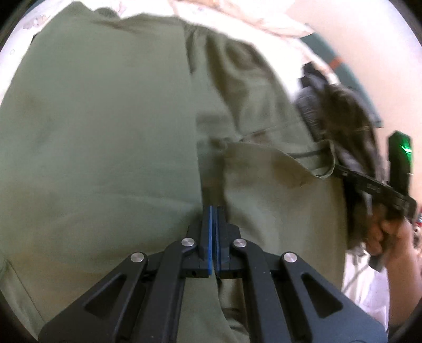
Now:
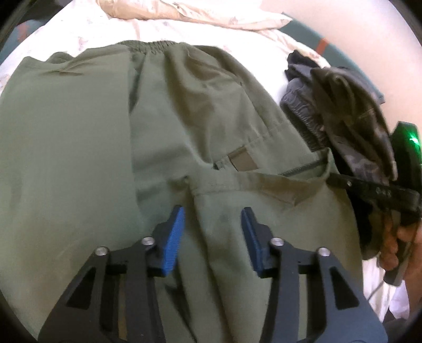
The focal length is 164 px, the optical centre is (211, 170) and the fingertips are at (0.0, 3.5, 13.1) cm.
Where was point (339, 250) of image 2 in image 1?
[330, 231]
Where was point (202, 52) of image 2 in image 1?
[241, 46]
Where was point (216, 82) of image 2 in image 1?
[251, 74]
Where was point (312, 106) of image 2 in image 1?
[319, 113]
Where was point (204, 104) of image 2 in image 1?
[242, 89]
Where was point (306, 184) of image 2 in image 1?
[309, 169]
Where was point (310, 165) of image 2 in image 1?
[313, 152]
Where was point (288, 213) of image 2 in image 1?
[294, 191]
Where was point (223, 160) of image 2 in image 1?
[248, 136]
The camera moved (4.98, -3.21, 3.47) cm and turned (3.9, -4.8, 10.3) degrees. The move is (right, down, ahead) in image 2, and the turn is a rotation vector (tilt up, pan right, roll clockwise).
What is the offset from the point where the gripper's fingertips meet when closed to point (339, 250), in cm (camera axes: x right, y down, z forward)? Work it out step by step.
Match in image 1: (330, 231)
Lens distortion: too large to triangulate
Depth by eye ≈ 14.8 cm
Right of the camera ≈ 17.3 cm
Down from the camera ≈ 10.8 cm
From the fingertips = (right, down, depth) - fingertips = (17.3, 10.8, 14.8) - (0.0, 3.5, 13.1) = (17.3, 7.3, 1.7) cm
Between the fingers? no
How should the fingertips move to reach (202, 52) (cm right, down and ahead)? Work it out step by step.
Match in image 1: (241, 46)
Lens distortion: too large to triangulate
Depth by eye ≈ 22.7 cm
Right of the camera ≈ -1.5 cm
Down from the camera ≈ -20.3 cm
From the fingertips = (right, down, depth) - fingertips = (-1.5, -20.3, 22.7) - (0.0, 3.5, 13.1) = (-1.5, -23.8, 9.6) cm
Between the fingers? no
